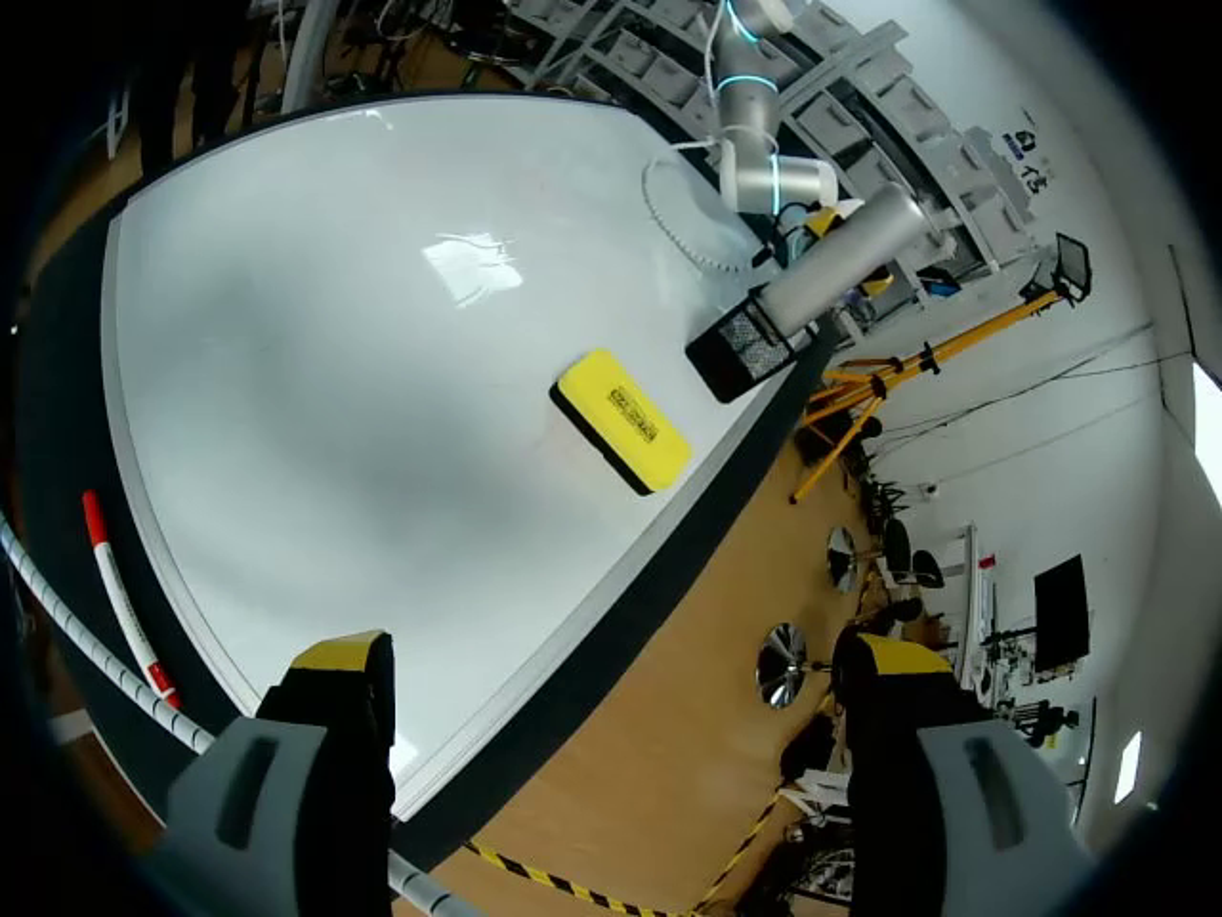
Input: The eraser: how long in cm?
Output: ~11.3 centimeters
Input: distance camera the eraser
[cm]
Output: ~28.1 centimeters
